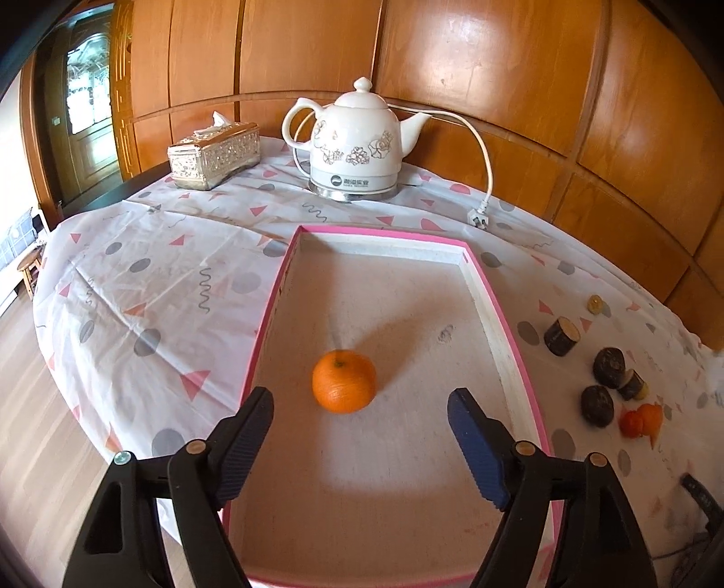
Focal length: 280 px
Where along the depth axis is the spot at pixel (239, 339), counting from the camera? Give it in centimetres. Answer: 20.9 centimetres or so.
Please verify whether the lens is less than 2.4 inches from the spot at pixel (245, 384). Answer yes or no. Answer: no
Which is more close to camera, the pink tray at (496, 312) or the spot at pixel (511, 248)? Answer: the pink tray at (496, 312)
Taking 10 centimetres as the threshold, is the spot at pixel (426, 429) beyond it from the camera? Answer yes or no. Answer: yes
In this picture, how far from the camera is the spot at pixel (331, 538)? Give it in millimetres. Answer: The spot at pixel (331, 538) sits about 117 millimetres away.
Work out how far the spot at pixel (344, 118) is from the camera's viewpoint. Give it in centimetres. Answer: It's roughly 32.2 centimetres from the lens.
